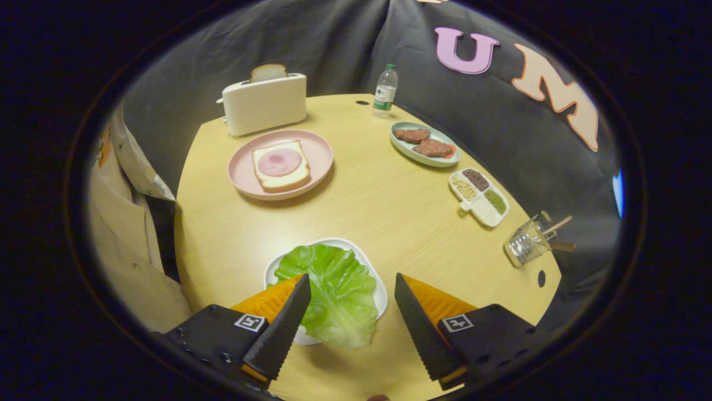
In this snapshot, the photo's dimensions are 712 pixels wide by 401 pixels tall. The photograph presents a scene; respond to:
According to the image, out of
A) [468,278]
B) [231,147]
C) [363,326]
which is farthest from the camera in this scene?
[231,147]

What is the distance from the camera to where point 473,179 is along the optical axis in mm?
376

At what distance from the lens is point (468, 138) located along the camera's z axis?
0.514 metres

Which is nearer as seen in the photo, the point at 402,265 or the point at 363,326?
the point at 363,326

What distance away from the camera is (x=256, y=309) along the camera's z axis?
0.078 meters

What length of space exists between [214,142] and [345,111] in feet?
1.455

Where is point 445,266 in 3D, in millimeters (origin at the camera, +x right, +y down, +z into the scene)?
(137, 108, 257)

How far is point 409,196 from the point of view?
0.342 m

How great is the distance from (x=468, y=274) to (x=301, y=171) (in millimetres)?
347

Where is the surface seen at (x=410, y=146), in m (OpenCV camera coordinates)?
(0.128, -0.183, 0.436)

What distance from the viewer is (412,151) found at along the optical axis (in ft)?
1.226

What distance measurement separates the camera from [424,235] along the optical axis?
0.291 metres

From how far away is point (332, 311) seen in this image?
17.2cm

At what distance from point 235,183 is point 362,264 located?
252 millimetres

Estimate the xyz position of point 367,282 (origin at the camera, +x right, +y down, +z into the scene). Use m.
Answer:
(0.009, 0.105, 0.207)

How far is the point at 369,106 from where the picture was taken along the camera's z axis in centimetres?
60.3

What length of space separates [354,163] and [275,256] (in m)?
0.266

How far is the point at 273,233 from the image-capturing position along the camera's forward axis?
252 mm

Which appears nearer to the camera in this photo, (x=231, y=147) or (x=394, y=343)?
(x=394, y=343)

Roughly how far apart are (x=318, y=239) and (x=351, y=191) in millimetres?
124

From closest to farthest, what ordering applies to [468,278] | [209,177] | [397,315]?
1. [397,315]
2. [468,278]
3. [209,177]

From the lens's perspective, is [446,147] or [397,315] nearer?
[397,315]

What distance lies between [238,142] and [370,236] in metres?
0.424
